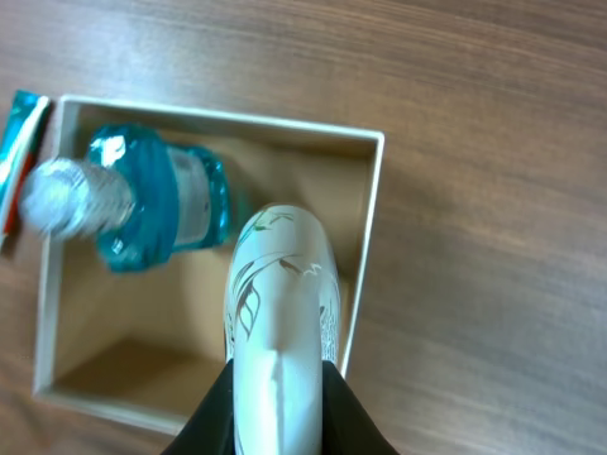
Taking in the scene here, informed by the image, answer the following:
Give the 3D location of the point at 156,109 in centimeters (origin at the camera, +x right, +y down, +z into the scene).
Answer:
(-8.1, -6.5, 22.1)

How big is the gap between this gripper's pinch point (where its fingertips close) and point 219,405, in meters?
0.03

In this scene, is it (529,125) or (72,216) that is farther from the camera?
(529,125)

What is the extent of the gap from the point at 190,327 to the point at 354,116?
214 millimetres

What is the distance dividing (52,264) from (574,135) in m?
0.36

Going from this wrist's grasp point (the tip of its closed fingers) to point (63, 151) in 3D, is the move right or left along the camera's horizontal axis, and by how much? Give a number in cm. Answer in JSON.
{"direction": "left", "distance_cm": 13.6}

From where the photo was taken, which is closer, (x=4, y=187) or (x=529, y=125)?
(x=529, y=125)

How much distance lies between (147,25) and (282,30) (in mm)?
111

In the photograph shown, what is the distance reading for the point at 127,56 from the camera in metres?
0.33

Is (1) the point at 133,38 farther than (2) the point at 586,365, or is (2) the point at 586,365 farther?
(1) the point at 133,38

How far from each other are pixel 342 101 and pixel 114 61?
189 millimetres

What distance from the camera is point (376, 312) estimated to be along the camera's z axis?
320 millimetres

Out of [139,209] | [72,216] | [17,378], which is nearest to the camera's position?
[72,216]

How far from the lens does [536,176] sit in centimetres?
30.0

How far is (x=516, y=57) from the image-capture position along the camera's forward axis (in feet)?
0.97

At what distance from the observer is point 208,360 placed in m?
0.33

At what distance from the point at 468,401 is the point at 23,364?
1.252 feet

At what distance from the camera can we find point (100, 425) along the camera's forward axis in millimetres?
354

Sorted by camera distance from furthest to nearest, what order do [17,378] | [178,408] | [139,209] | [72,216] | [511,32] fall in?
[17,378] > [511,32] > [178,408] > [139,209] > [72,216]

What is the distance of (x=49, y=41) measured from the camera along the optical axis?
33.4 cm

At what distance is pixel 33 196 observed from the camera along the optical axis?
0.512 feet

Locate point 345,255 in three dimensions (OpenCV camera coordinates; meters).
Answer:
(0.032, 0.022, 0.316)

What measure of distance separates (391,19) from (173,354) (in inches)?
12.31

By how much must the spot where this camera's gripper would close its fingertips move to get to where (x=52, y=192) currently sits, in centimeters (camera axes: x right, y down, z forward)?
(-9.3, -4.8, 5.9)

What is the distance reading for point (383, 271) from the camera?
317 mm

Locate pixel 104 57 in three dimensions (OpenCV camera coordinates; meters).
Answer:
(-0.164, -0.140, 0.330)

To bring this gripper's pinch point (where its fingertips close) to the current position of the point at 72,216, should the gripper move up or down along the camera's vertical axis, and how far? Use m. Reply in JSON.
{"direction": "up", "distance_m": 0.039}
